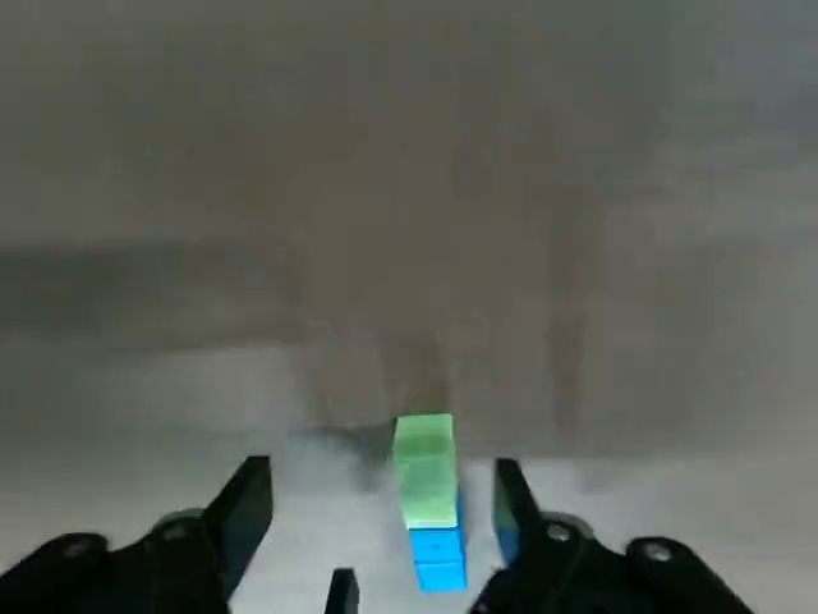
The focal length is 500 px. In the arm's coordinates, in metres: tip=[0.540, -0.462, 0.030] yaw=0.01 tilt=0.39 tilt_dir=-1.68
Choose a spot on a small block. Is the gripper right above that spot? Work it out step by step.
Small block: pixel (436, 576)
Going straight down, the gripper lands at: (388, 446)
Offset right in the picture ~ 0.017 m
Offset up in the picture ~ -0.055 m
Picture right, in the arm's axes = (cos(yaw), sin(yaw)) = (cos(0.01), sin(0.01)) = (1.000, 0.010)
Picture up, in the arm's axes = (-sin(yaw), cos(yaw)) = (-0.010, 1.000)
Move = offset right * picture right + offset up * picture up = 0.017 * (1.000, 0.010) + (-0.055) * (-0.010, 1.000) = (0.018, -0.055) m
Target = tip + move = (0.540, -0.462) + (0.018, -0.055) = (0.558, -0.517) m
Distance to move = sqrt(0.018**2 + (-0.055)**2) = 0.058 m
Lined up (within 0.02 m)? 0.058 >= 0.02, so no
